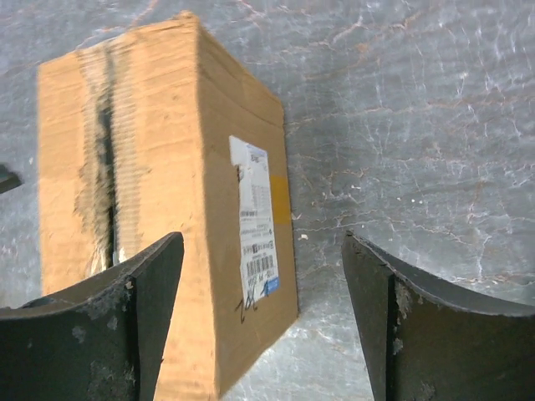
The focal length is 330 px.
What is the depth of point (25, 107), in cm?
52.3
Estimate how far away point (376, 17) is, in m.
0.348
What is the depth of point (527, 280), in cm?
29.1
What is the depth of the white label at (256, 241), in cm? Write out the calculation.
Actual span ≈ 12.5 cm
Endpoints: (248, 143), (261, 297)
Span in the image = √((261 − 248)² + (297 − 143)²) = 155 px
Depth = focal length × actual span ÷ span in the image = 330 × 12.5 ÷ 155 = 26.6 cm
